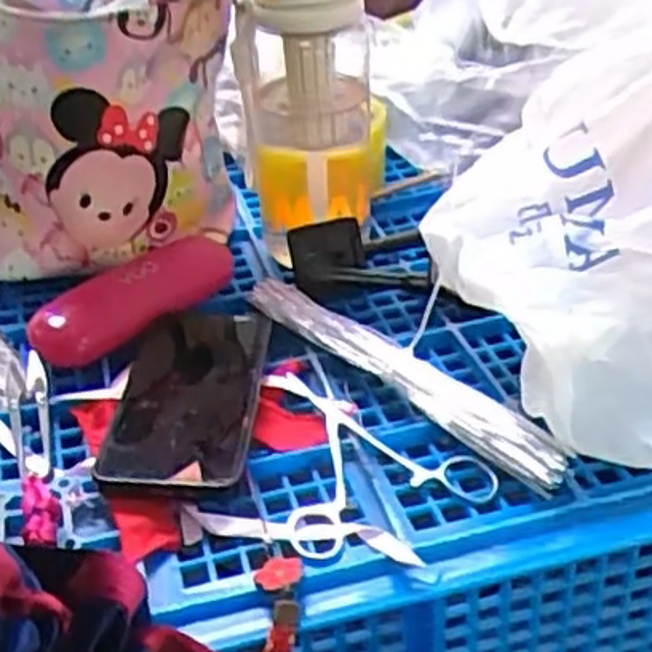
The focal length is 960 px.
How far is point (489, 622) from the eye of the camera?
50.0cm

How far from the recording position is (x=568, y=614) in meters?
0.514

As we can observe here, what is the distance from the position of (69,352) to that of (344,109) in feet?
0.835

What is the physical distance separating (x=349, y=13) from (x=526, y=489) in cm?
32.4

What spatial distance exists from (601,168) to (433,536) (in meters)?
0.221

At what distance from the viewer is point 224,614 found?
1.448ft

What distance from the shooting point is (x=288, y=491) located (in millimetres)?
509

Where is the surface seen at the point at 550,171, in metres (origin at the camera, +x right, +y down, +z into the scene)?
(0.125, -0.086, 0.551)

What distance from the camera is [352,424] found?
0.535m

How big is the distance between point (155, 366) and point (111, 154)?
17.7 cm

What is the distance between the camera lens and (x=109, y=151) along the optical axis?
594 millimetres

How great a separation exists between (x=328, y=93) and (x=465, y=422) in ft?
0.857

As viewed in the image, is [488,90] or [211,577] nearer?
[211,577]

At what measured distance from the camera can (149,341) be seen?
69.0 cm

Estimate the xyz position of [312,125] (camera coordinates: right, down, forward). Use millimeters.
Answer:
(-10, -138, 667)

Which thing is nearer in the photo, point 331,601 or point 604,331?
point 331,601

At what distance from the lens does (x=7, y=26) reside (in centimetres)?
55.2

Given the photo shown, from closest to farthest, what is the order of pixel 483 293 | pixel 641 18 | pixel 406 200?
1. pixel 483 293
2. pixel 641 18
3. pixel 406 200

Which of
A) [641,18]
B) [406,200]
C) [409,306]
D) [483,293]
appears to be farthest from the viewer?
[406,200]

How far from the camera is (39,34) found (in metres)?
0.548

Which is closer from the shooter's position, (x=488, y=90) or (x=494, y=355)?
(x=494, y=355)

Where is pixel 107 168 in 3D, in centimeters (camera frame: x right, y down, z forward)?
(-13.7, -9.9, 59.9)

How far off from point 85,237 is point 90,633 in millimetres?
347
